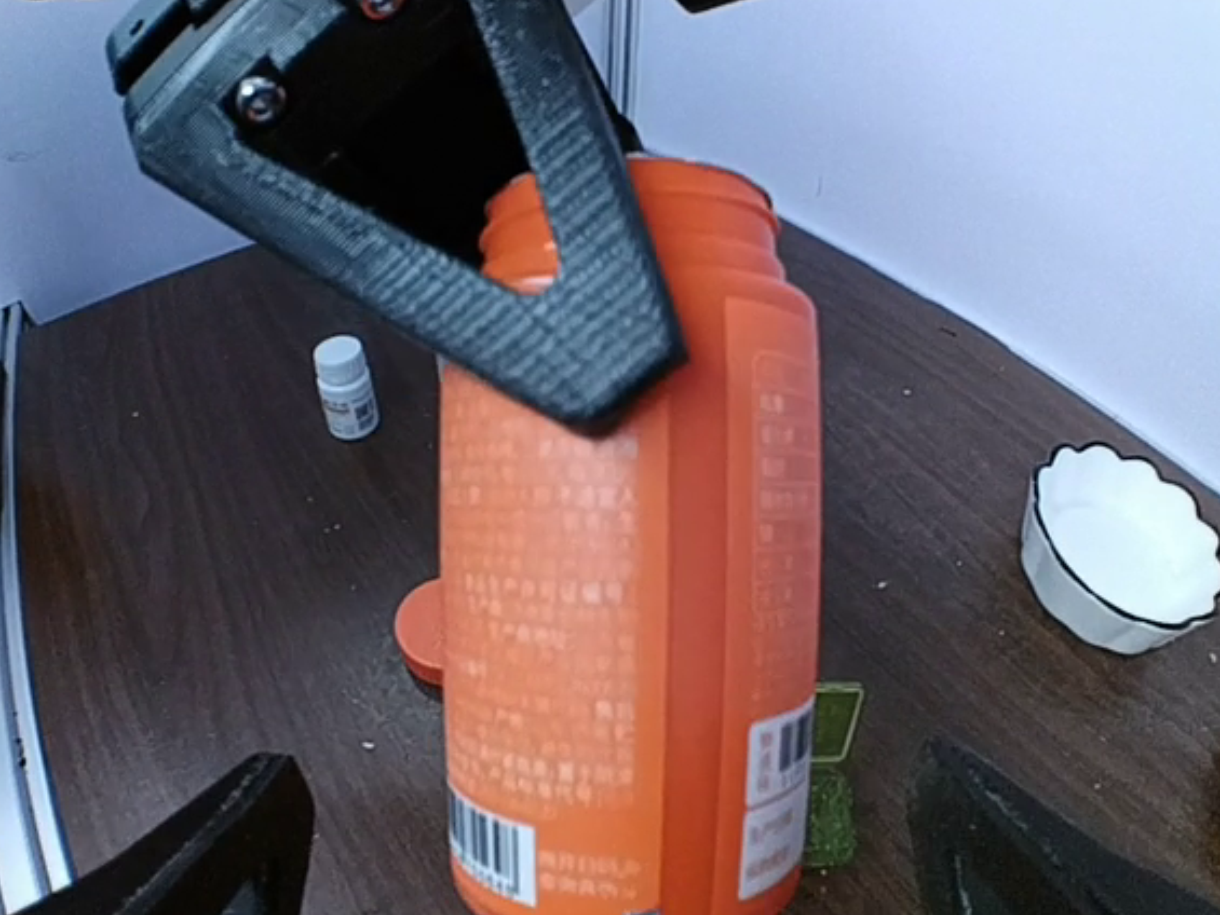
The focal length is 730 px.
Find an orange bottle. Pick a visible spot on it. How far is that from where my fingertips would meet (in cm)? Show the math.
Where the fingertips would meet: at (610, 803), depth ≈ 9.2 cm
Orange bottle: at (633, 568), depth ≈ 7.7 cm
Forward = object depth - fingertip depth = 7.7 - 9.2 = -1.5 cm
Right of the fingertips ≈ 0.2 cm
Down from the fingertips ≈ -3.8 cm
Distance = √(forward² + right² + down²) = √((-1.5)² + 0.2² + (-3.8)²) = 4.1 cm
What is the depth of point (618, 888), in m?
0.074
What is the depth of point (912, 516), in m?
0.400
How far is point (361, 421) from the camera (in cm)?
43.2
